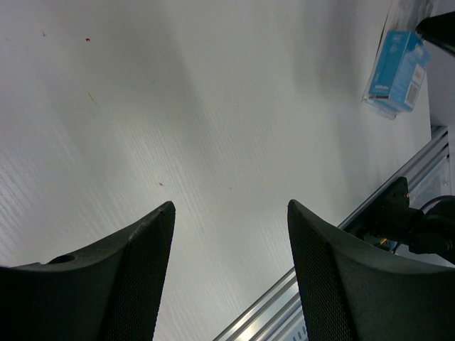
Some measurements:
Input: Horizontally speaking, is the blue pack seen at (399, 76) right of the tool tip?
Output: yes
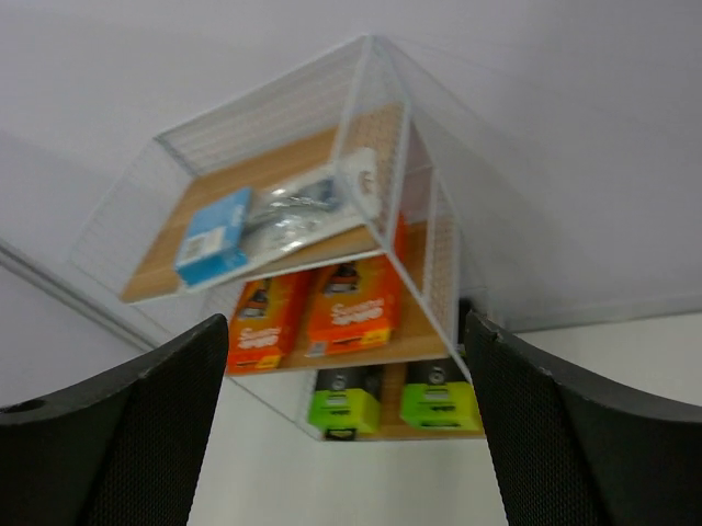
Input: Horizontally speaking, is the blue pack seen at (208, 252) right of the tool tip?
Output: no
